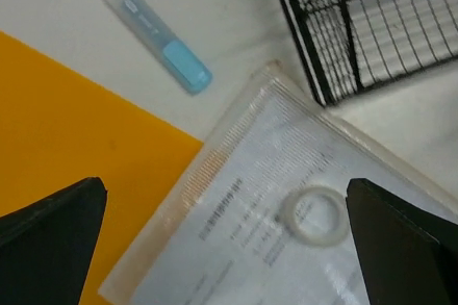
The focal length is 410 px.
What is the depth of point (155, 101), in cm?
34.6
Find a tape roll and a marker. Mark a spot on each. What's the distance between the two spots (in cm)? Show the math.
Tape roll: at (328, 239), depth ≈ 33.9 cm
Marker: at (134, 11), depth ≈ 33.8 cm
Gap across the image ≈ 24.9 cm
Depth gap = 33.9 − 33.8 = 0.1 cm
Total distance = √(gap across the image² + depth gap²) = √(24.9² + 0.1²) = 24.9 cm
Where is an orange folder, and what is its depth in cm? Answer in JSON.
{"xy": [23, 126], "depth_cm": 34.2}
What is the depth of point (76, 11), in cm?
34.9
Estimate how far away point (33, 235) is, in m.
0.100
